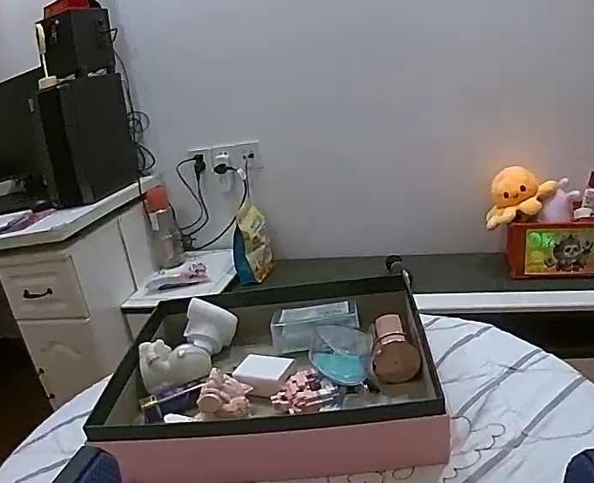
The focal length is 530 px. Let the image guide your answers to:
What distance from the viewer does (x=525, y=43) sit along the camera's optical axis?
4.380ft

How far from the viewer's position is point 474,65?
139.5 cm

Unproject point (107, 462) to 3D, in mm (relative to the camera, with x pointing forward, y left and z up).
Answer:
(100, 41, -45)

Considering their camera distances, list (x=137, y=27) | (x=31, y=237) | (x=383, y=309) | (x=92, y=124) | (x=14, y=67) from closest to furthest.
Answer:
(x=383, y=309) → (x=31, y=237) → (x=92, y=124) → (x=137, y=27) → (x=14, y=67)

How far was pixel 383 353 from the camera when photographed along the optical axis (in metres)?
0.454

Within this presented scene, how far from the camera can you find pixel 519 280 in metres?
1.321

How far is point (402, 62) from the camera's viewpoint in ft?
4.740

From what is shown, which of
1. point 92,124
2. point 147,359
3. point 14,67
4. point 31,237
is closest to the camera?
point 147,359

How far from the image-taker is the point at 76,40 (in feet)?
4.535

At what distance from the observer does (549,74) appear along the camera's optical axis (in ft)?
4.411

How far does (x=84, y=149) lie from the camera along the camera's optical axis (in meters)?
1.446

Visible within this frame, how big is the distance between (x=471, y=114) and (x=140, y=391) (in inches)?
49.79

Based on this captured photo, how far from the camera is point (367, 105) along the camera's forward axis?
151.3 centimetres

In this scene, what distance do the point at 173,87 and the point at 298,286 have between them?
4.150 ft

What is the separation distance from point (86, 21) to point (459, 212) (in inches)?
50.03

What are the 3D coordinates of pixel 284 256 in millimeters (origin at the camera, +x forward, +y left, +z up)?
(1729, 42, -47)

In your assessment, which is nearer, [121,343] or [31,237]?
[31,237]

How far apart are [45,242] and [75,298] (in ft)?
0.558

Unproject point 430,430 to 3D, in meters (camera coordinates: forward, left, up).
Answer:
(0.349, -0.094, -0.133)

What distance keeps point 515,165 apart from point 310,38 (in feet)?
2.313

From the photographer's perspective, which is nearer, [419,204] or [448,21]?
[448,21]

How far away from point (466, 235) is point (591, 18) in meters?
0.773

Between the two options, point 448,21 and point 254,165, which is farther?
point 254,165
